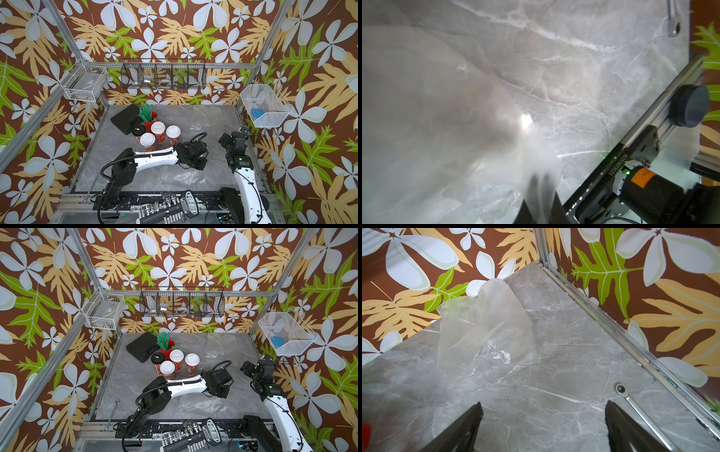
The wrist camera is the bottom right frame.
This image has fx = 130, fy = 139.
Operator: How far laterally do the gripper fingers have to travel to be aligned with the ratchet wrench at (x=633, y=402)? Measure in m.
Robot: Right 0.173 m
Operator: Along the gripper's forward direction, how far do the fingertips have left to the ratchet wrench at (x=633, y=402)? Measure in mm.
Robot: Approximately 99 mm
